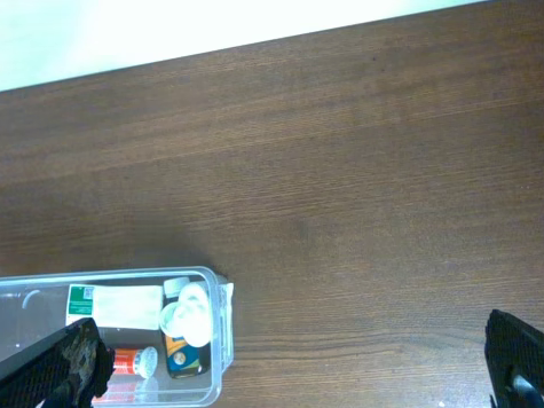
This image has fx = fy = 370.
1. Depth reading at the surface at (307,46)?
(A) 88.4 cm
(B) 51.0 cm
(B)
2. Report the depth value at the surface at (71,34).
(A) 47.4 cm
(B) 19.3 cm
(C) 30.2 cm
(A)
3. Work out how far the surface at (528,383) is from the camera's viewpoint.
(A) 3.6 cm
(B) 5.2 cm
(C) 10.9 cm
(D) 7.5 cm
(D)
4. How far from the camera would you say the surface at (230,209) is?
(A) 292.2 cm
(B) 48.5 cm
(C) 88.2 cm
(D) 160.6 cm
(B)
